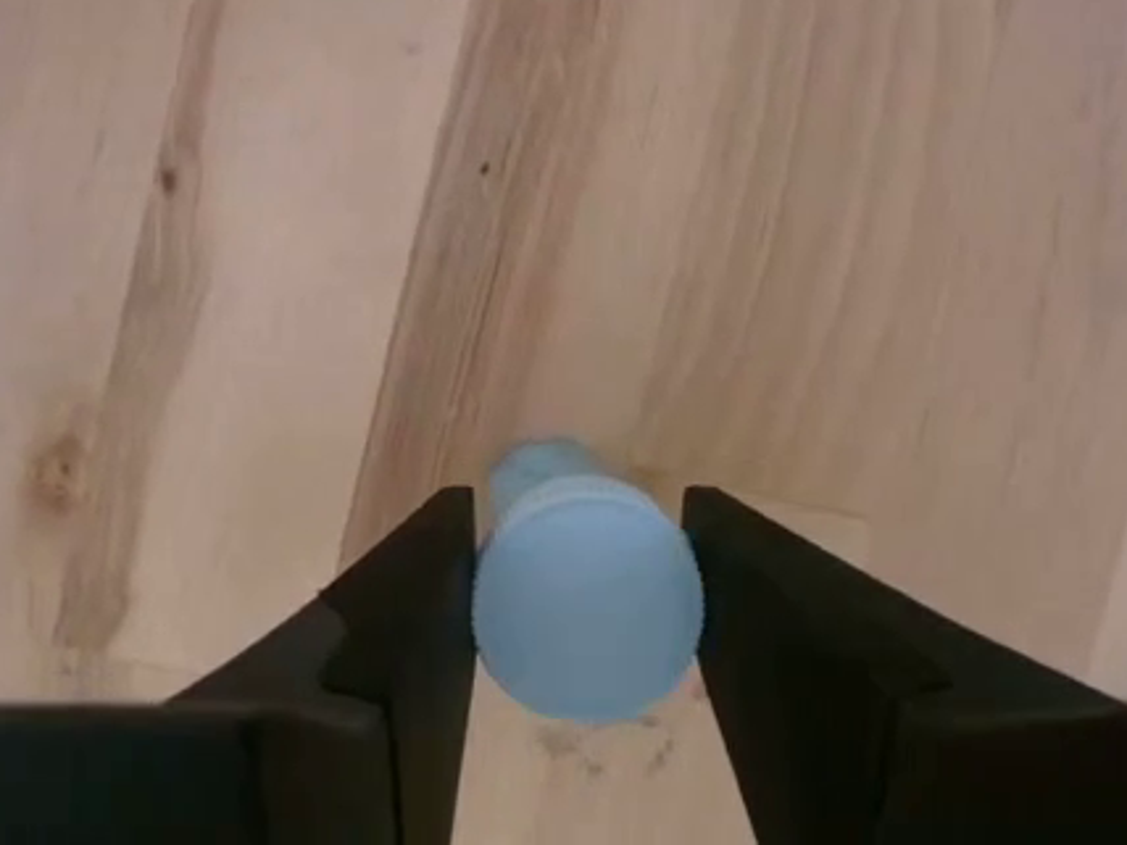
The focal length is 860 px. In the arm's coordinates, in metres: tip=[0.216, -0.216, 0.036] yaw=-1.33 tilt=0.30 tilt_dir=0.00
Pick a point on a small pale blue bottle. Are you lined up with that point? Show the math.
Small pale blue bottle: at (588, 606)
Spot straight below the gripper: (574, 527)
Gap right in the image: about 0.000 m
Gap up in the image: about -0.006 m
Image right, in the arm's axes = (cos(yaw), sin(yaw)) = (cos(-1.33), sin(-1.33)) = (0.238, -0.971)
Image up, in the arm's axes = (-sin(yaw), cos(yaw)) = (0.971, 0.238)
Move = gap right * image right + gap up * image up = 0.000 * (0.238, -0.971) + (-0.006) * (0.971, 0.238) = (-0.006, -0.001) m
Target = tip + move = (0.216, -0.216) + (-0.006, -0.001) = (0.210, -0.217) m
Length of the move = sqrt((-0.006)^2 + (-0.001)^2) = 0.006 m
Lined up (within 0.02 m)? 0.006 < 0.02, so yes
